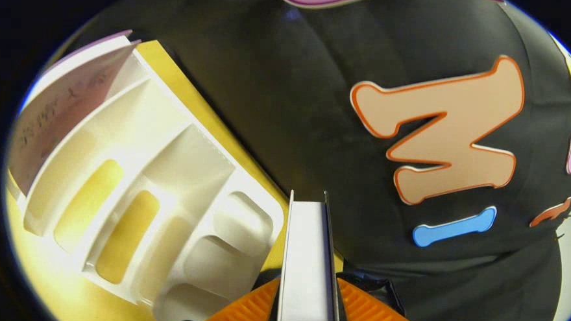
The depth of point (248, 43) is 29.2 cm.
From the viewpoint of this photo, point (326, 95) is 30.3 cm away.
Between point (258, 310) and point (302, 107), the lens is nearest to point (258, 310).
Point (341, 242) lies at roughly 60.5 cm from the camera.
